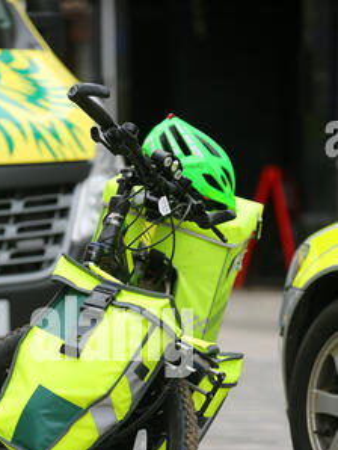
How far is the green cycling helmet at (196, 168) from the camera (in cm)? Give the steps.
Opposite edges: (144, 139), (236, 209)
Physical size ≈ 32.3 cm
Apparent size = √((236 - 144)² + (209 - 139)²) = 116 px
Focal length ≈ 3530 px
Distance = focal length × physical size / apparent size = 3530 × 32.3 / 116 = 982.9 cm
